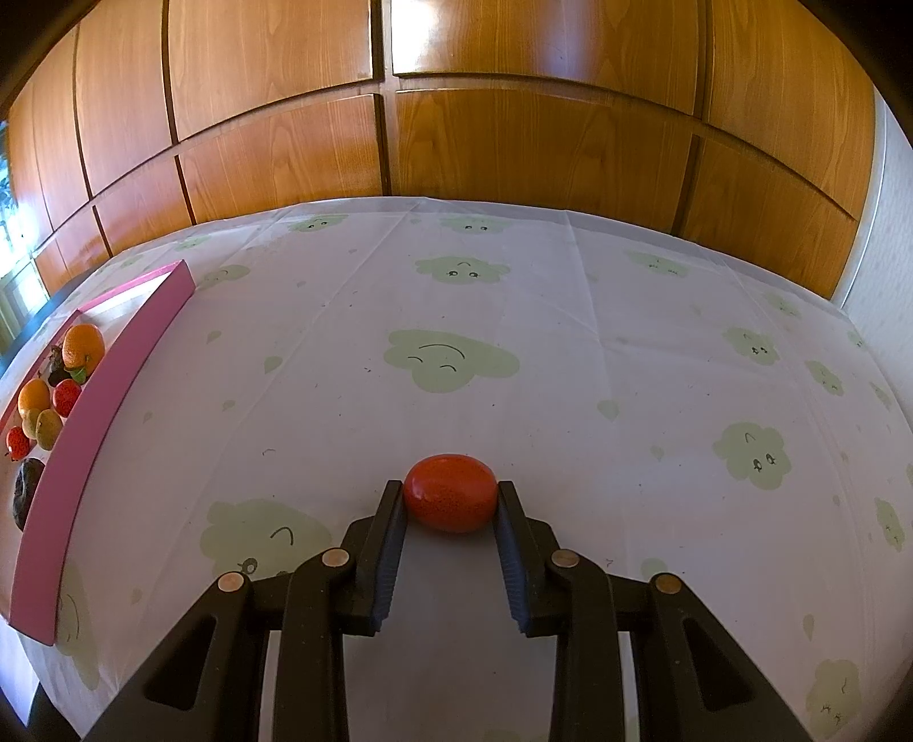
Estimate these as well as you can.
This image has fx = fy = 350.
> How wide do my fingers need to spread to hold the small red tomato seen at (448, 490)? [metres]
0.030 metres wide.
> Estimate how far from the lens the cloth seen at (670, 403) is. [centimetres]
Close to 15.9 centimetres.
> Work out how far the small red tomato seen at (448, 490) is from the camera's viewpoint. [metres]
The camera is 0.107 metres from the small red tomato seen at (448, 490).
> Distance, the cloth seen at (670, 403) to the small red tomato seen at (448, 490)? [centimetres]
13.0 centimetres or so.
